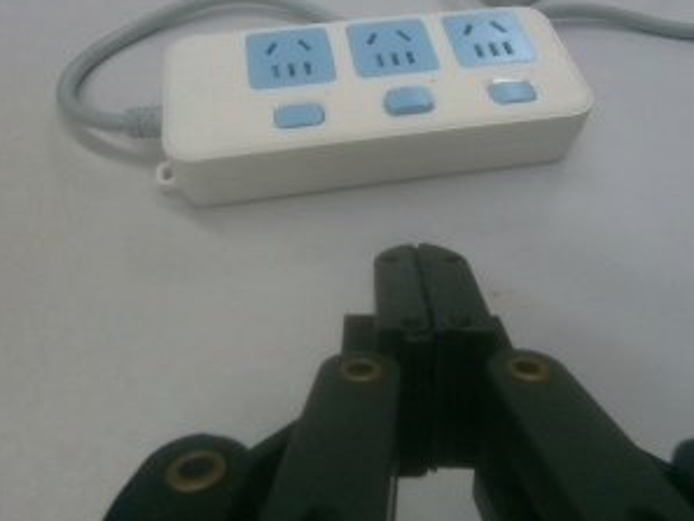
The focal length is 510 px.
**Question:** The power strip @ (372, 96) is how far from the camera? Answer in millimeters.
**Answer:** 195mm

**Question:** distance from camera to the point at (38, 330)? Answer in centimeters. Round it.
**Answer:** 18cm

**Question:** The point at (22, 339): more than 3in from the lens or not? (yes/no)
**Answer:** yes

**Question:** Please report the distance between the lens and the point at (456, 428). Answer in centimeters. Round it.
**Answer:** 8cm

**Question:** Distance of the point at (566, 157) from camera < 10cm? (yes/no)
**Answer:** no

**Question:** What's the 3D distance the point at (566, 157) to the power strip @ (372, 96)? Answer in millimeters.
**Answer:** 91mm

